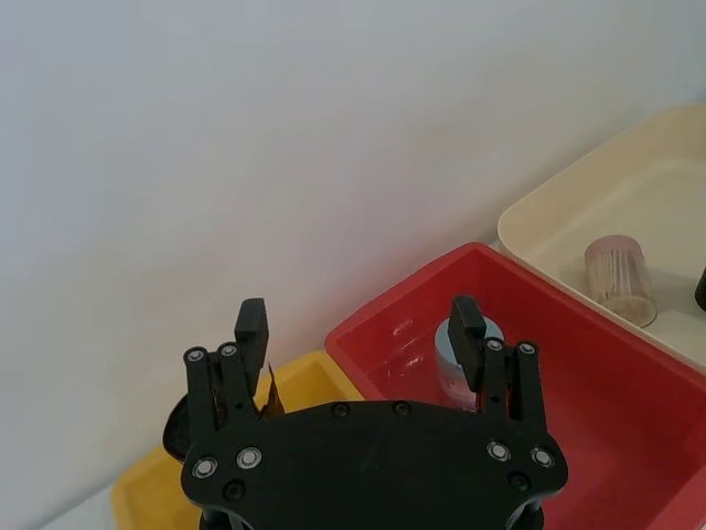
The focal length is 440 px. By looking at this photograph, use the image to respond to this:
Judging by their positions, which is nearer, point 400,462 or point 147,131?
point 400,462

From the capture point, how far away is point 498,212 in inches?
19.07

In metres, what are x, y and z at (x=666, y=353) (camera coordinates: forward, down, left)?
(0.295, 0.060, -0.216)

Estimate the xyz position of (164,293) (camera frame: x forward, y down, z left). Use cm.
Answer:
(30.8, 1.9, 13.3)

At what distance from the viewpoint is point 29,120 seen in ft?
0.726

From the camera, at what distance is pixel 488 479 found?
0.327 ft

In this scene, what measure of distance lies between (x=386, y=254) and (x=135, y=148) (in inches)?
9.33

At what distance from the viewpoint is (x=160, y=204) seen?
278mm

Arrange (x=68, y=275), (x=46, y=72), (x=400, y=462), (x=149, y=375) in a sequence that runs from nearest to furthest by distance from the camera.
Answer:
(x=400, y=462), (x=46, y=72), (x=68, y=275), (x=149, y=375)

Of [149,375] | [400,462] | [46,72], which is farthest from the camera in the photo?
[149,375]

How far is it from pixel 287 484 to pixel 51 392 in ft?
0.908

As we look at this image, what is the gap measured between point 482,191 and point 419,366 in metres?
0.193

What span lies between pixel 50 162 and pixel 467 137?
1.076 ft

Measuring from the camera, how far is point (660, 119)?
0.511 m

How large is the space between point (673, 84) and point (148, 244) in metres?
0.654

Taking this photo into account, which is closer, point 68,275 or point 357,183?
point 68,275

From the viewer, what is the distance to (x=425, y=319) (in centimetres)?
41.2

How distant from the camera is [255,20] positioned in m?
0.259

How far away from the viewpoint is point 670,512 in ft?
0.809

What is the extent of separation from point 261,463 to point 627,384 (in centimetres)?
31.7

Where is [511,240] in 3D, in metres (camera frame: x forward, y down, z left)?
(0.440, -0.027, -0.162)

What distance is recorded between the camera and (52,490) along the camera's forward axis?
33.9cm
